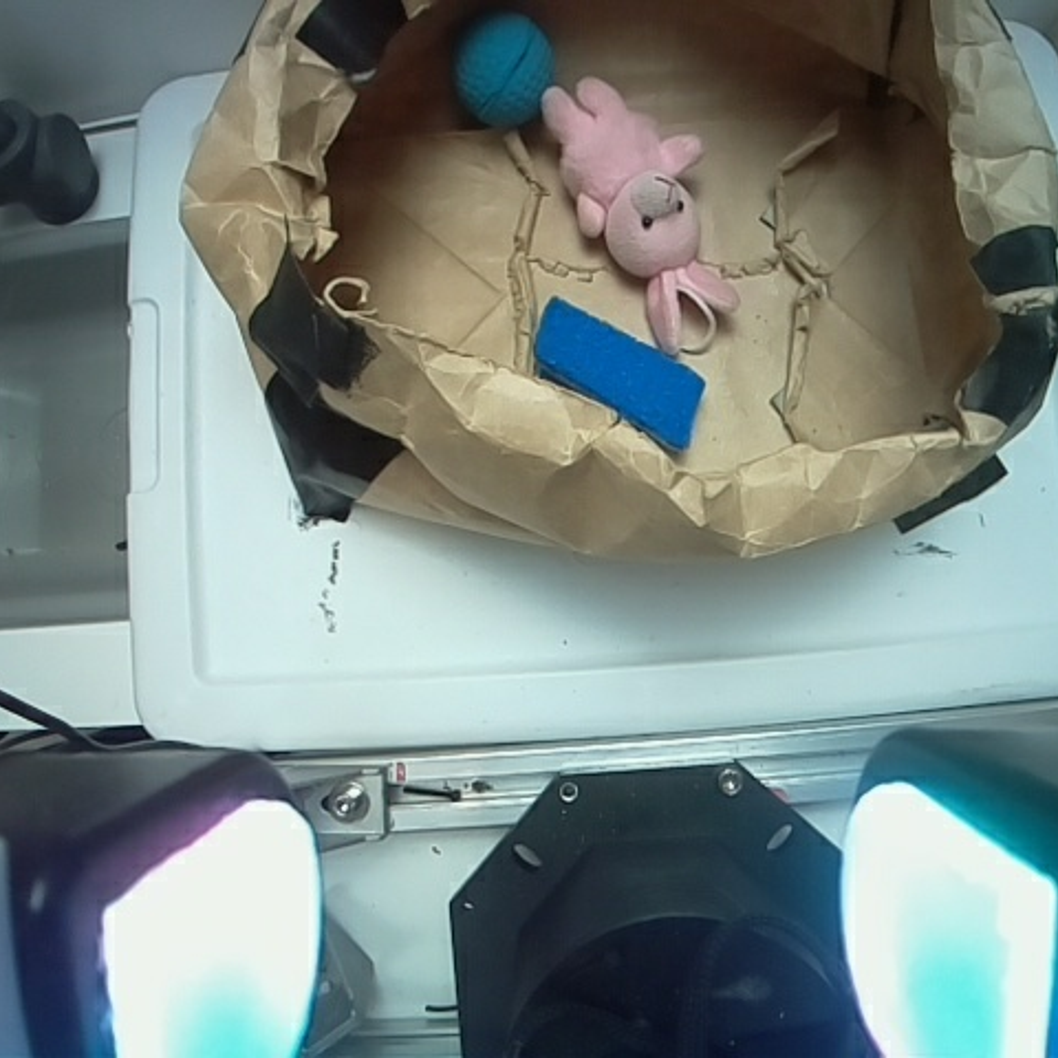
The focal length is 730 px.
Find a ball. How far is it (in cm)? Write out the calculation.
Pixel: (505, 54)
Edge pixels: (455, 70), (552, 70)
Size in the image = 552 - 455 = 97 px
True size ~ 3.8 cm
Distance from the camera = focal length * true size / size in the image = 730 * 3.8 / 97 = 28.6 cm
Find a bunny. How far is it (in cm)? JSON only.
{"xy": [622, 170], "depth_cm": 27.7}
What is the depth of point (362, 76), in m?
0.22
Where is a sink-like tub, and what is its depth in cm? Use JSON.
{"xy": [25, 314], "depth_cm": 31.1}
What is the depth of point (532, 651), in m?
0.28
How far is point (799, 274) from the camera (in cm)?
28.7
